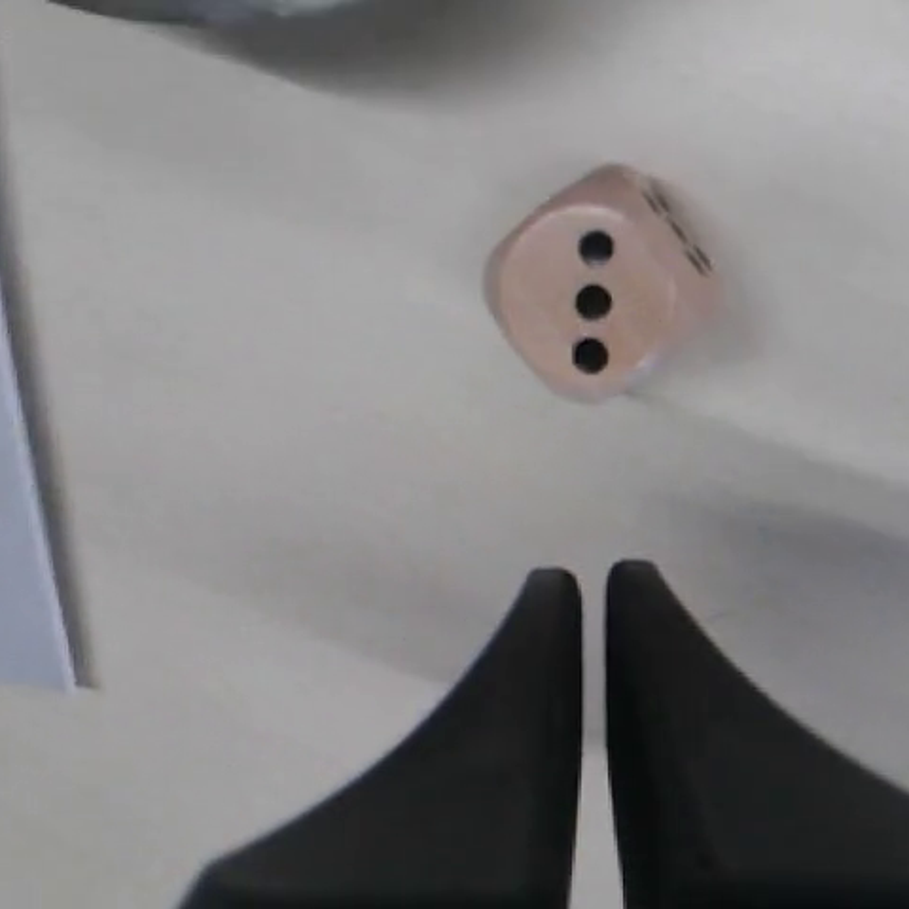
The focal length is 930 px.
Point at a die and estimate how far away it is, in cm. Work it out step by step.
Location: (599, 283)
Endpoints: (539, 204), (663, 358)
Size in the image = sqrt((663 - 539)^2 + (358 - 204)^2) = 198 px
Actual size: about 3.0 cm
Depth = focal length * actual size / size in the image = 930 * 3.0 / 198 = 14.1 cm
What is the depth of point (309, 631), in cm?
19.9
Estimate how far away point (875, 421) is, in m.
0.16
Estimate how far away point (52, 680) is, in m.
0.22
